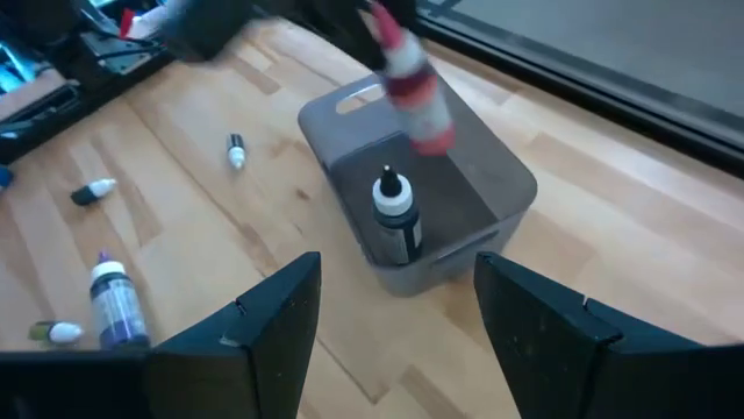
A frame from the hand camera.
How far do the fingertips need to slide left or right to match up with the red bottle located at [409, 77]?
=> 1.3cm to the right
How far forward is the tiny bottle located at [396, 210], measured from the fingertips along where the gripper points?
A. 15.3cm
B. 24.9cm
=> A
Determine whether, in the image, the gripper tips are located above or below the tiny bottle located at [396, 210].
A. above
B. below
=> B
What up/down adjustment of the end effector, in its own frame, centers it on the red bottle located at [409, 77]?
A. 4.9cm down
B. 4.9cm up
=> B
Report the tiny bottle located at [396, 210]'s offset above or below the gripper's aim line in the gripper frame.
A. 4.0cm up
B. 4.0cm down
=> B
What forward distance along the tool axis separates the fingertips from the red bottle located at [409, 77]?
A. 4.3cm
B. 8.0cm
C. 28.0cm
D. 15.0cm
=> D
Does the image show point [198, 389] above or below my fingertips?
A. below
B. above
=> A
